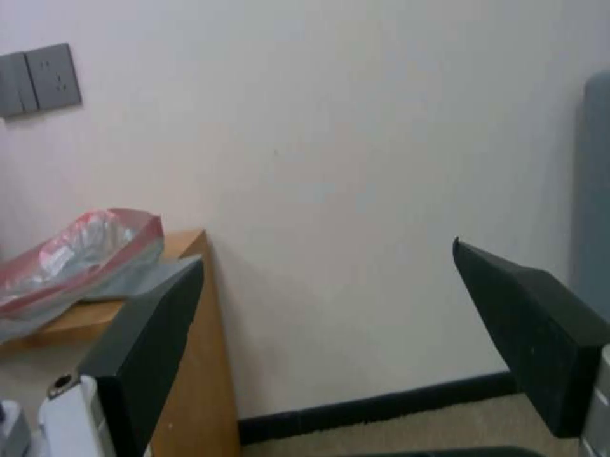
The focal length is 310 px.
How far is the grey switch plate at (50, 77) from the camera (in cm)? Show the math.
Physical size ≈ 9.0 cm
Edges: (33, 82), (74, 72)
Size in pixels = sqrt((74 - 33)^2 + (82 - 72)^2) = 42 px
Distance = focal length * physical size / size in pixels = 310 * 9.0 / 42 = 66.4 cm
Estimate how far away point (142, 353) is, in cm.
8.1
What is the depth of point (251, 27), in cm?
63.8
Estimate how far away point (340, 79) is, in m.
0.659
